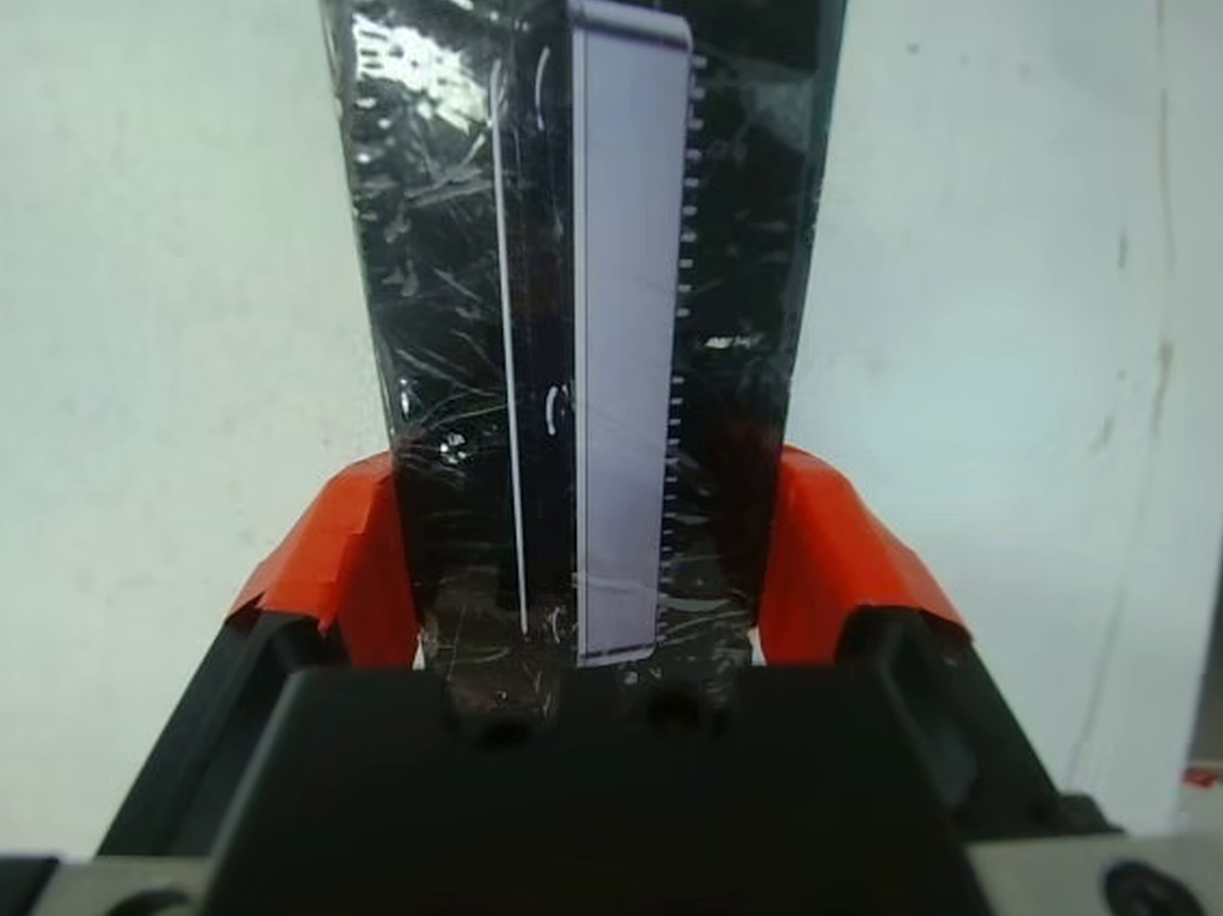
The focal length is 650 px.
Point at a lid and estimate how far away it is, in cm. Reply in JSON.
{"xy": [588, 307], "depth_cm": 9.0}
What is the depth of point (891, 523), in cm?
19.1
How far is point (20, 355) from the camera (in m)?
0.130
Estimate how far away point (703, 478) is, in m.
0.103
